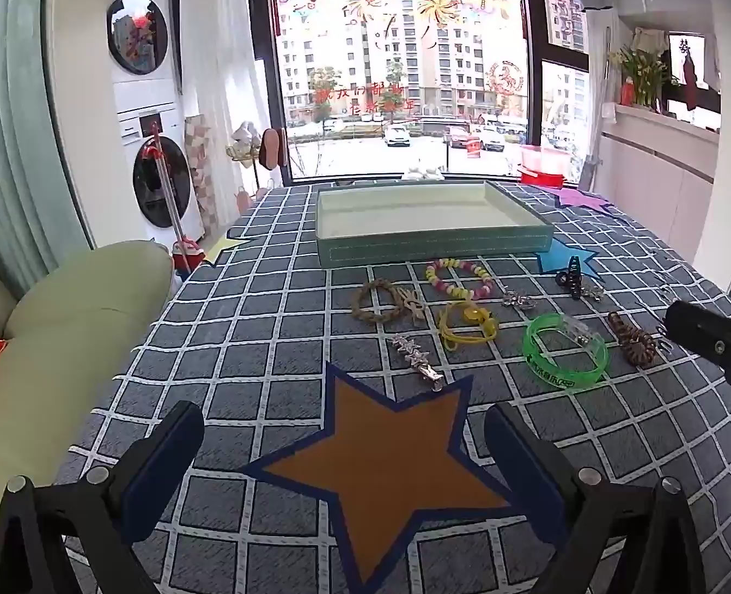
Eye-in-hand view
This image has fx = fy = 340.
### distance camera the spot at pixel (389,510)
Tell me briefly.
From where the picture was taken, the spot at pixel (389,510) is about 14.7 centimeters away.

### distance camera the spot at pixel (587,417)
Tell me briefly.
From where the picture was taken, the spot at pixel (587,417) is about 18.0 centimeters away.

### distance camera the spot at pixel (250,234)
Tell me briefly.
From where the picture was taken, the spot at pixel (250,234) is about 46.1 centimeters away.

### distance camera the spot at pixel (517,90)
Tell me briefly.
From where the picture was taken, the spot at pixel (517,90) is about 179.3 centimeters away.

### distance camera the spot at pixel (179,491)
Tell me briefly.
From where the picture was taken, the spot at pixel (179,491) is about 14.9 centimeters away.

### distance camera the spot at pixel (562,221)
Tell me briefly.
From where the picture was taken, the spot at pixel (562,221) is about 46.9 centimeters away.

